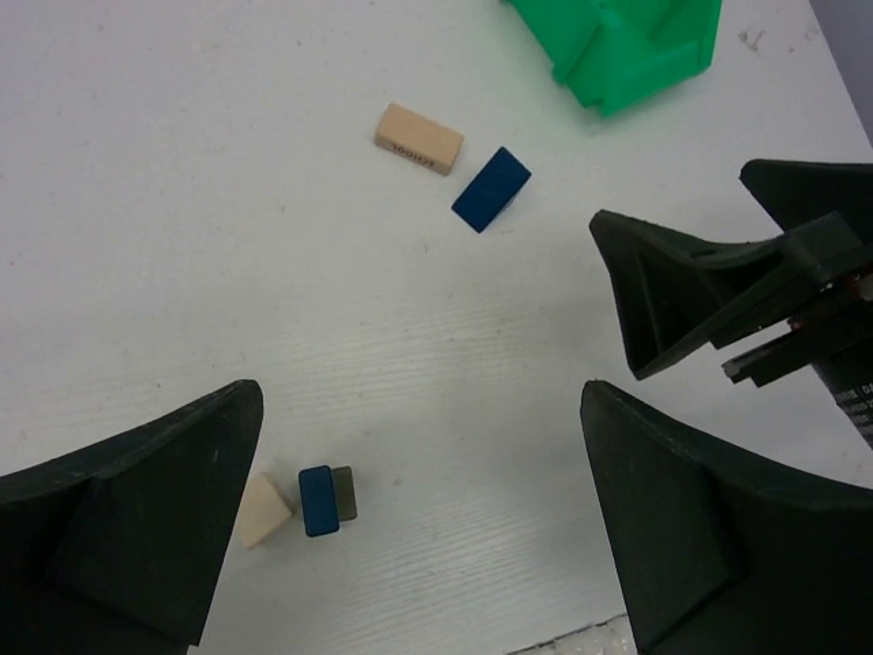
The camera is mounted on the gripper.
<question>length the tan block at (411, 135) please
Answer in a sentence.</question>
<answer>The object referred to as the tan block at (411, 135) is roughly 6 cm long.</answer>
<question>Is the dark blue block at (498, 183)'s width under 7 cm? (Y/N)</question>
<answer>Y</answer>
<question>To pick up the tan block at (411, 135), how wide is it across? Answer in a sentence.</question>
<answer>The breadth of the tan block at (411, 135) is about 3 cm.</answer>
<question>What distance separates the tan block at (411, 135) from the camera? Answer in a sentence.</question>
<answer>From where the picture was taken, the tan block at (411, 135) is about 39 cm away.</answer>
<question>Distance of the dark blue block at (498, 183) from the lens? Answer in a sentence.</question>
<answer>In this image, the depth of the dark blue block at (498, 183) is roughly 37 cm.</answer>
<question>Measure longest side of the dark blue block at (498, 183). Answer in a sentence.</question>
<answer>The estimate for the length of the dark blue block at (498, 183) is 6 cm.</answer>
